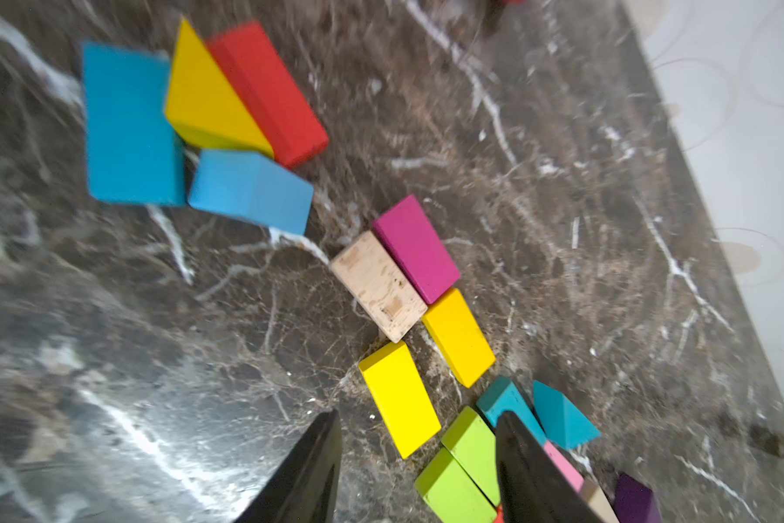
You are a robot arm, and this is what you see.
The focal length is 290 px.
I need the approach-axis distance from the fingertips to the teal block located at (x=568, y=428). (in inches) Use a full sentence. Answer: The forward offset of the teal block located at (x=568, y=428) from the gripper's fingertips along the gripper's pointing direction is 3.1 inches.
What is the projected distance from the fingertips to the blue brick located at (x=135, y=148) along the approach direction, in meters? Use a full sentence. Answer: In the gripper's forward direction, the gap from the tips to the blue brick located at (x=135, y=148) measures 0.071 meters.
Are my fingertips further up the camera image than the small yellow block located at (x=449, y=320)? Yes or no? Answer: No.
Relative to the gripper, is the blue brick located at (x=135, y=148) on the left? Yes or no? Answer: yes
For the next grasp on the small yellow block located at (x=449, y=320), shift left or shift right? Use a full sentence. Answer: Compared with the jaws, the small yellow block located at (x=449, y=320) is off to the right.
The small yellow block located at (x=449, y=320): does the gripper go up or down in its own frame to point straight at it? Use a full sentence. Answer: To aim directly at the small yellow block located at (x=449, y=320), the end effector must shift, in its own frame, down.
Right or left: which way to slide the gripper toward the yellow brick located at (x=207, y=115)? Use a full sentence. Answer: Relative to the end effector, the yellow brick located at (x=207, y=115) falls on the left.
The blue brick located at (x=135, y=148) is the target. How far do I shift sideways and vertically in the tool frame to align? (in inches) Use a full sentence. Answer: In the gripper frame, pointing the fingers straight at the blue brick located at (x=135, y=148) calls for a shift of 4.8 inches left and 2.8 inches up.
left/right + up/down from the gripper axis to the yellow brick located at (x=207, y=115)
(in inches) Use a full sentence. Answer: In the gripper frame, pointing the fingers straight at the yellow brick located at (x=207, y=115) calls for a shift of 3.5 inches left and 3.3 inches up.
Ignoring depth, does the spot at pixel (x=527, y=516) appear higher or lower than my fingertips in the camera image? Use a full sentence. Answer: In the camera image, the spot at pixel (x=527, y=516) appears lower than the fingertips.
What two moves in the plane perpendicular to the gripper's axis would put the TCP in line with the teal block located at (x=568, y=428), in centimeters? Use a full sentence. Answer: Aligning the claw with the teal block located at (x=568, y=428) in the gripper's own frame takes 11.4 centimeters right and 11.3 centimeters down.
